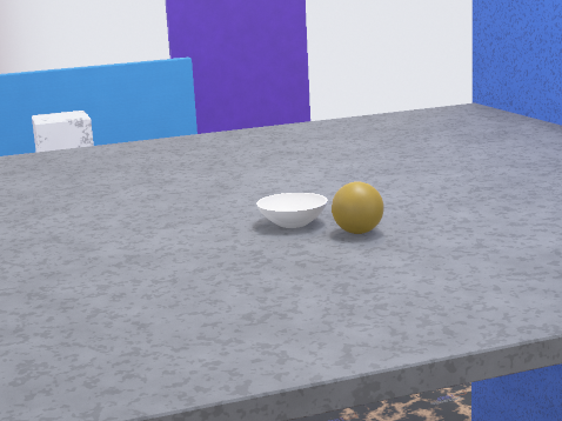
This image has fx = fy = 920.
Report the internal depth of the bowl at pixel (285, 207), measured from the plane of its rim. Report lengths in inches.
0.9
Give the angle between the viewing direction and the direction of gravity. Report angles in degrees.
74
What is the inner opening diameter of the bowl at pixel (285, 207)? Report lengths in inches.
3.6
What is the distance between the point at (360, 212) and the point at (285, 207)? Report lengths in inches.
6.1
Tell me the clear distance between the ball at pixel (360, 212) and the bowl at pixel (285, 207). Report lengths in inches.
0.8
